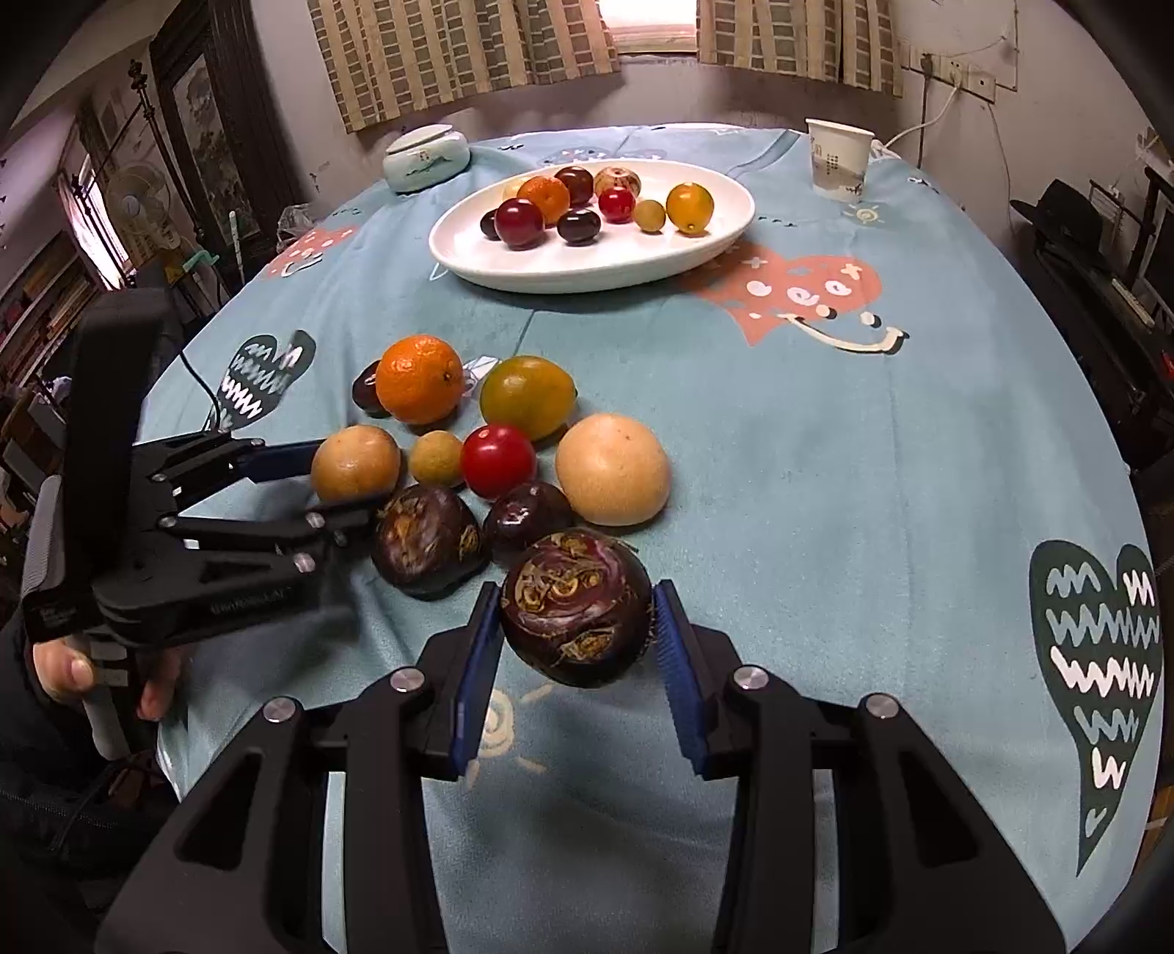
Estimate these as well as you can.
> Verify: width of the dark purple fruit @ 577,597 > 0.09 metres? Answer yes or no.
no
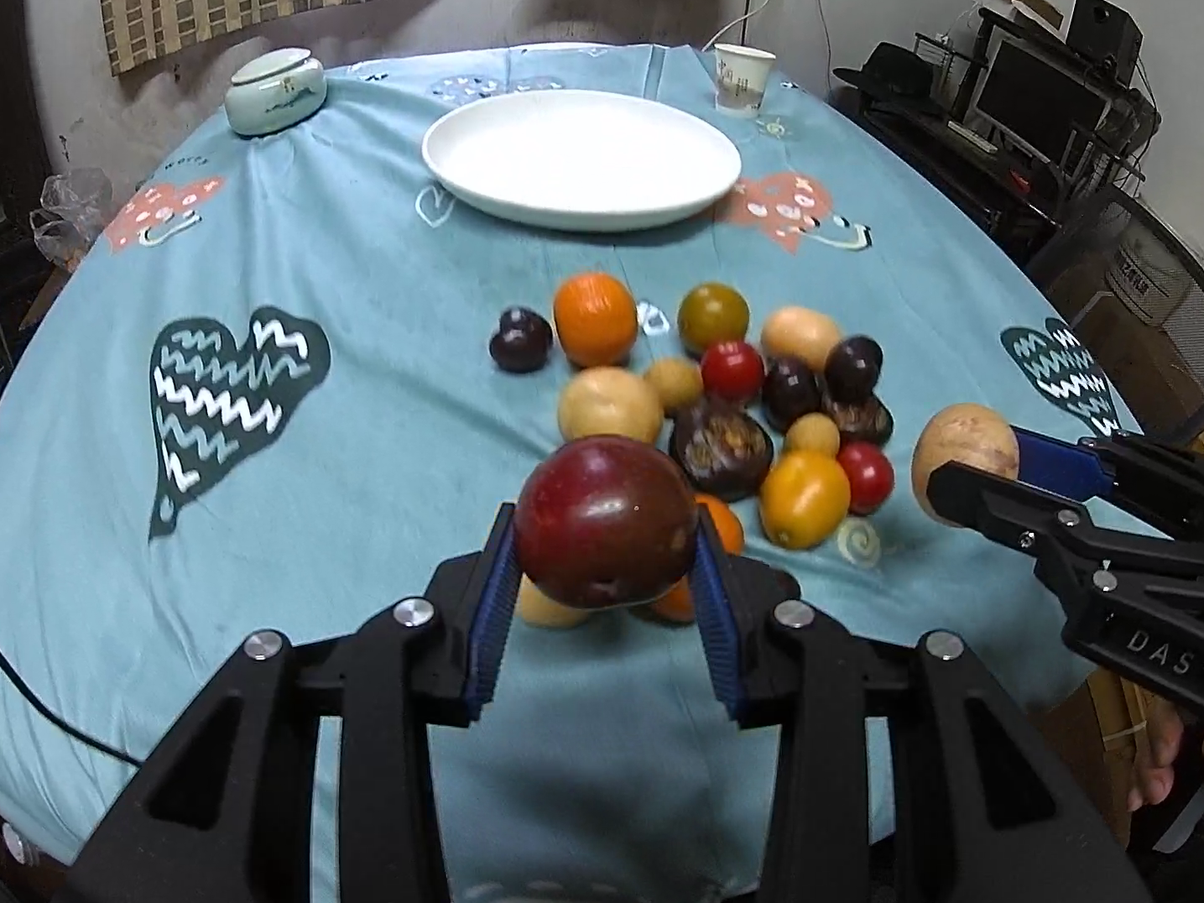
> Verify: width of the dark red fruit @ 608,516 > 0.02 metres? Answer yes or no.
yes
